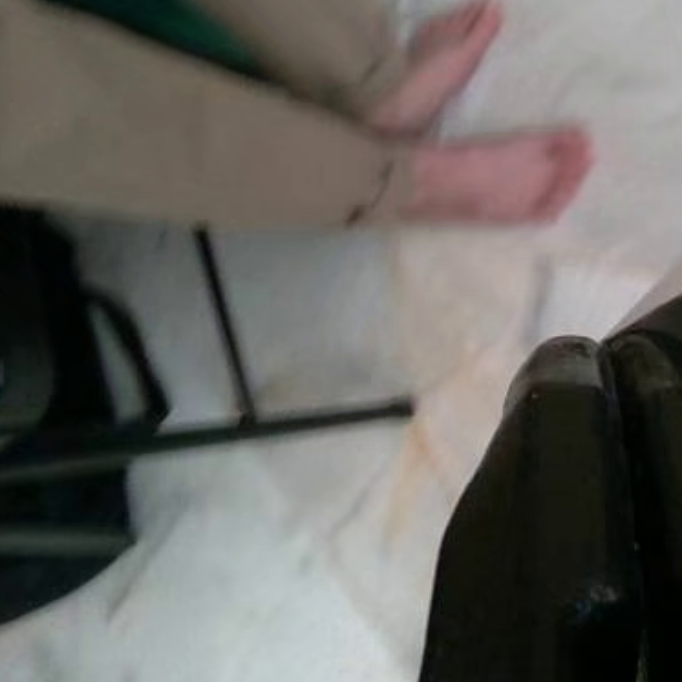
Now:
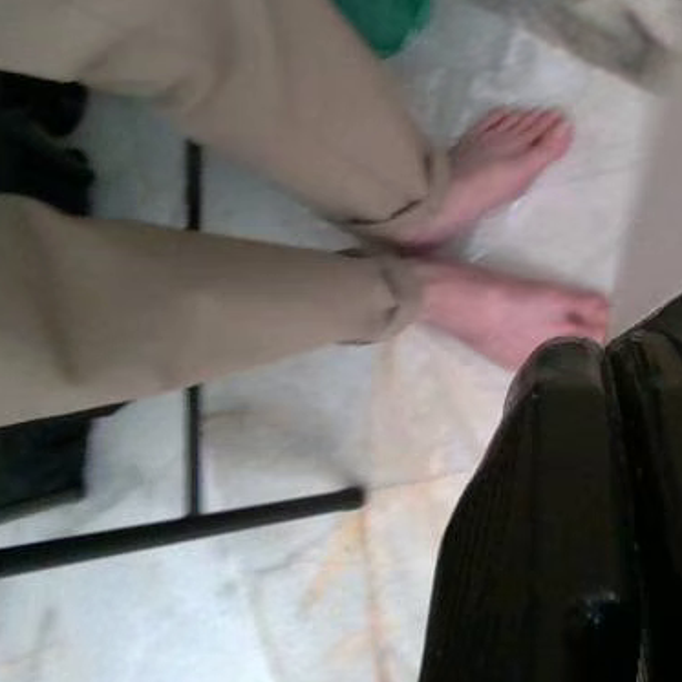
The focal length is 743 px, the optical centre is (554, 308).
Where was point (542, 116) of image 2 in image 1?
[470, 5]
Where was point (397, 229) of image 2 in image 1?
[372, 102]
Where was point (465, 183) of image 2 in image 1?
[421, 73]
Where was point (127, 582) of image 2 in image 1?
[201, 607]
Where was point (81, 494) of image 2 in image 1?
[134, 535]
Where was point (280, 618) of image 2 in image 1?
[366, 566]
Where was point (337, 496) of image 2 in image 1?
[386, 411]
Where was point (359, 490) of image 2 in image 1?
[407, 403]
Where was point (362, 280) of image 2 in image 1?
[350, 131]
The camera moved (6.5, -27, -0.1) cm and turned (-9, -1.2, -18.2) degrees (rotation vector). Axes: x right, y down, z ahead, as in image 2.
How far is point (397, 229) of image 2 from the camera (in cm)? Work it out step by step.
In image 1: (372, 102)
Lens distortion: small
With the camera's turn undone = (372, 102) rotated by (9, 1.2, 18.2) degrees = (474, -76)
Disparity in y = -76 - 229 = -305 px
Pixels from centre = -76 - 308 = -384 px
Depth = (focal length * move down - pixels from centre * move ahead) / disparity = (743 * (-27) - (-384) * (-0.1)) / (-305) = (-20061 - 38.4) / (-305) = -20099.4 / (-305) = 65.9 cm
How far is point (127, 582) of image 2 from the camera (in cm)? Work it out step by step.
In image 1: (201, 607)
Lens distortion: small
With the camera's turn undone = (201, 607) rotated by (9, 1.2, 18.2) degrees = (178, 364)
Disparity in y = 364 - 582 = -218 px
Pixels from centre = 364 - 308 = 56 px
Depth = (focal length * move down - pixels from centre * move ahead) / disparity = (743 * (-27) - 56 * (-0.1)) / (-218) = (-20061 - (-5.6)) / (-218) = -20055.4 / (-218) = 92.0 cm
